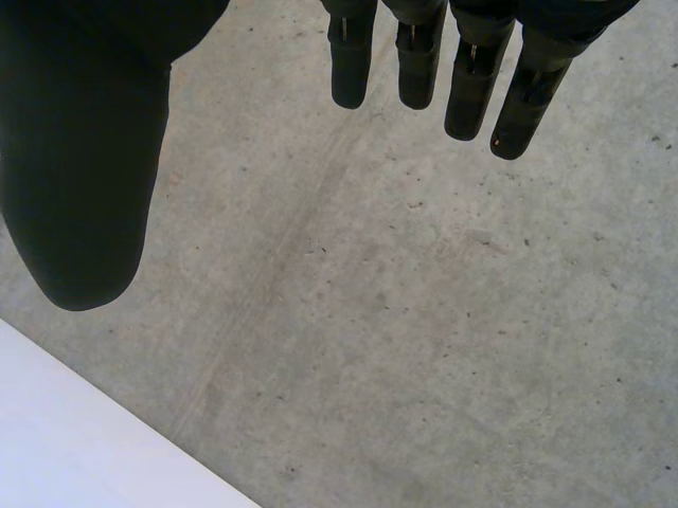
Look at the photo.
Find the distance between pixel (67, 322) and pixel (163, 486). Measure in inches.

15.0in.

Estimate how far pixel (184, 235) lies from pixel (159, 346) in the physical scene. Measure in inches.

8.2in.

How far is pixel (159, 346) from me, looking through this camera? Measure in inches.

29.9in.

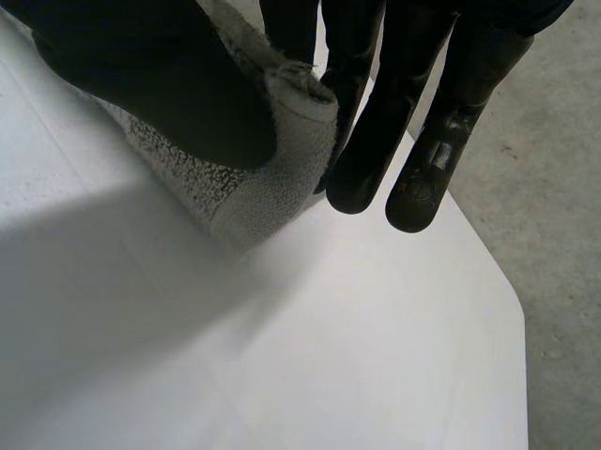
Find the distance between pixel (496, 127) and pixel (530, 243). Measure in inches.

7.6in.

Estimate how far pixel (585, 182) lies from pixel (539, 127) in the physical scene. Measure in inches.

4.0in.

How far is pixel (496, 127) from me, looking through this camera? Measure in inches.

21.9in.

